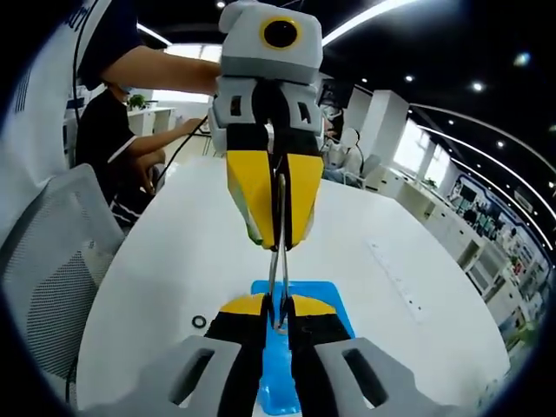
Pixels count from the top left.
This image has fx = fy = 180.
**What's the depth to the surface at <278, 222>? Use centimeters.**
It's 8.7 cm away.

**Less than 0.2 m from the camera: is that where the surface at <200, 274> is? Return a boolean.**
False

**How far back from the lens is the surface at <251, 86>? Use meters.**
The depth is 0.112 m.

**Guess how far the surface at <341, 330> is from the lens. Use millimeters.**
65 mm.

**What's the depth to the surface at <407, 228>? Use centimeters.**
The depth is 67.0 cm.

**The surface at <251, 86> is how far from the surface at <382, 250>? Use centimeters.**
Roughly 51.6 cm in a straight line.

